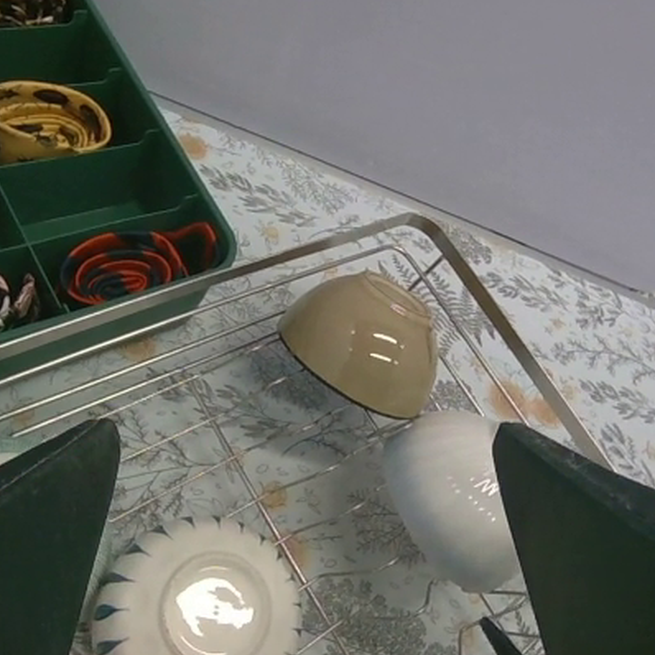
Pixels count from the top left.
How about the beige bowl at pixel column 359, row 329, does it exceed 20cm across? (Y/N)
N
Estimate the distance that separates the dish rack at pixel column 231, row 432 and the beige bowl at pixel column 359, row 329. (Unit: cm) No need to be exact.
about 13cm
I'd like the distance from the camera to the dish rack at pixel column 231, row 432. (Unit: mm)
about 452mm
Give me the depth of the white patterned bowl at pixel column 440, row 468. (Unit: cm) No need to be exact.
about 37cm
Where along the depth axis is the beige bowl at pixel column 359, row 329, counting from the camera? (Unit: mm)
about 389mm
